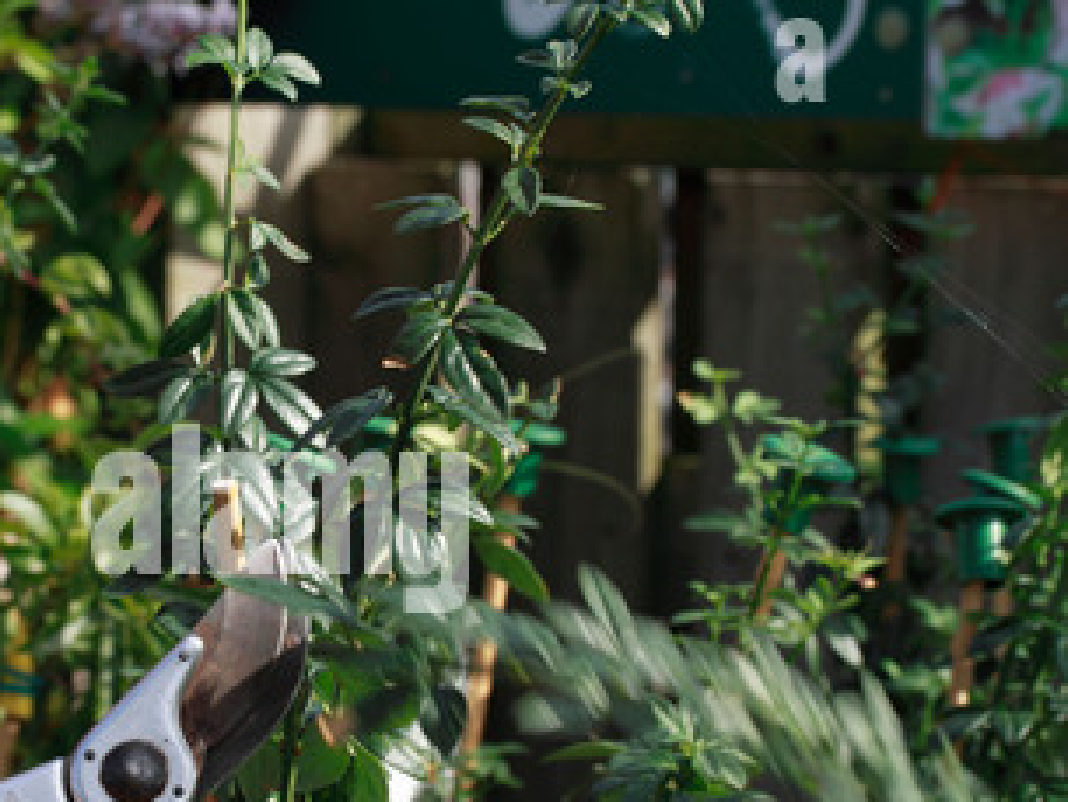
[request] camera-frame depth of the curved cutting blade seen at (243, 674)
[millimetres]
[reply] approx. 719 mm
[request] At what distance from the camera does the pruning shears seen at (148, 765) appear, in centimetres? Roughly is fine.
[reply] approx. 73 cm
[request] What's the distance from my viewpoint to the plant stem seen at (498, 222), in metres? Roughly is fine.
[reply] approx. 0.74 m
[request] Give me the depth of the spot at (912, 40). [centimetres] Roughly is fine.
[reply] approx. 131 cm
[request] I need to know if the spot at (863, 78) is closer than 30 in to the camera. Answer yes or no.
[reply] no
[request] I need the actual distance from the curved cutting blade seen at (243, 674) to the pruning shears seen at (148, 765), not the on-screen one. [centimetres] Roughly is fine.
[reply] approx. 4 cm
